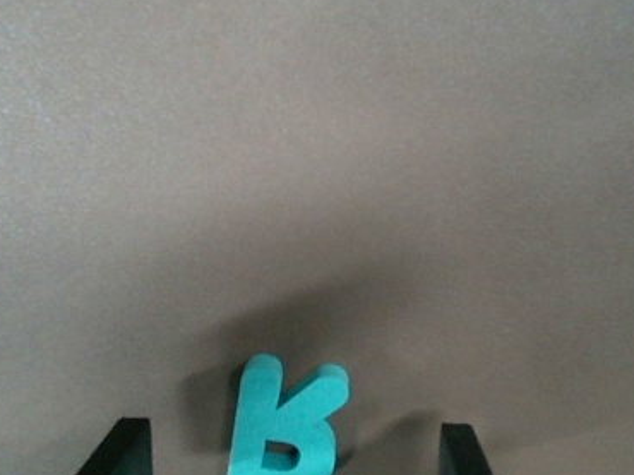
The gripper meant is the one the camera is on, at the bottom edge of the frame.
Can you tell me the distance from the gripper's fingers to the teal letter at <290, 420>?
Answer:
1.6cm
